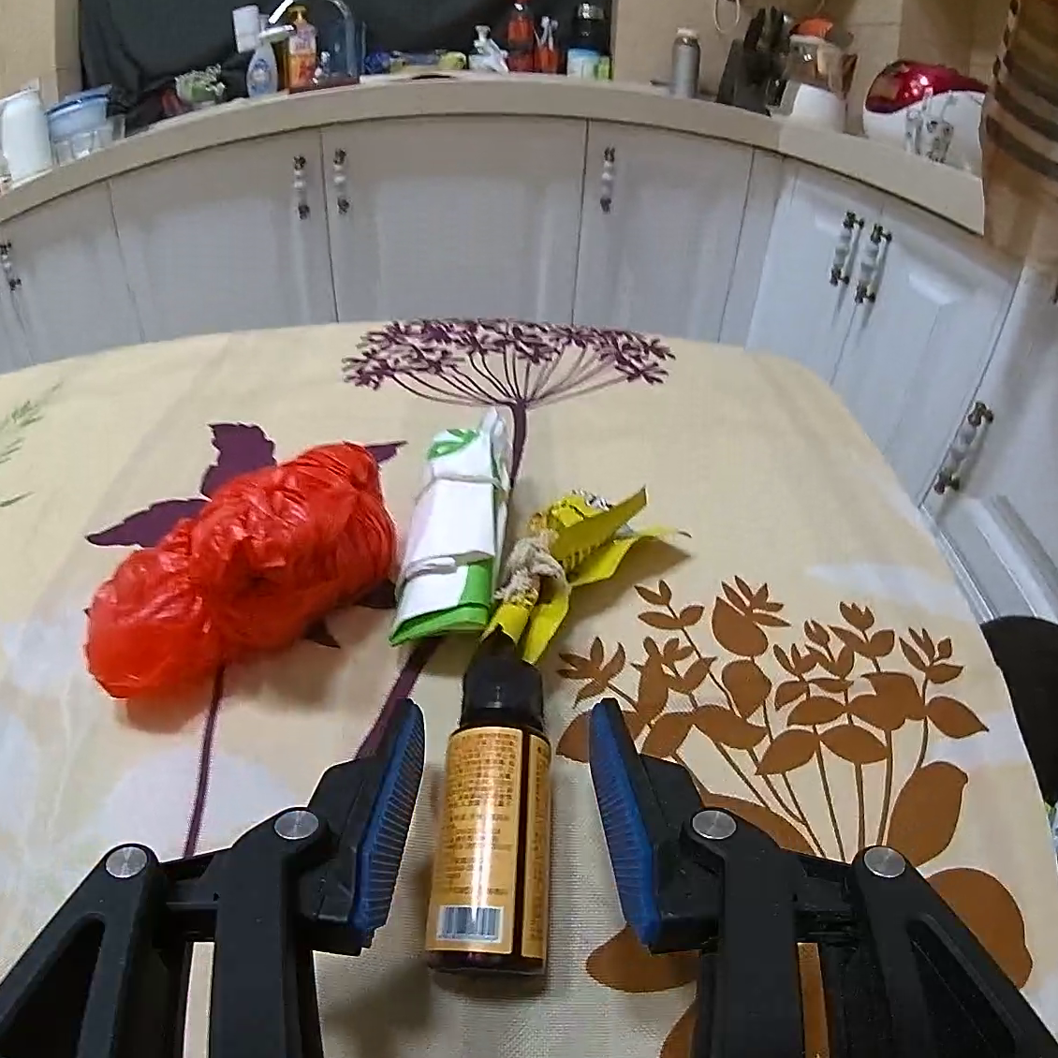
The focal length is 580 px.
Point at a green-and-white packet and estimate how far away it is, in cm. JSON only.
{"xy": [460, 540], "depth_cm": 15.2}
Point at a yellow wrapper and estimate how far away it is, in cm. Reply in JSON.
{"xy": [581, 540], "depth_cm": 16.8}
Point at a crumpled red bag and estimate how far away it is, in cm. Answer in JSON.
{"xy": [244, 568], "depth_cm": 13.1}
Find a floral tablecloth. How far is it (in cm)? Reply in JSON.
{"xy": [741, 457], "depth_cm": 22.8}
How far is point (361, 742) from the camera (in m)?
0.141
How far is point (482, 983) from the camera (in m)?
0.101
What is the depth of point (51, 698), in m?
0.140
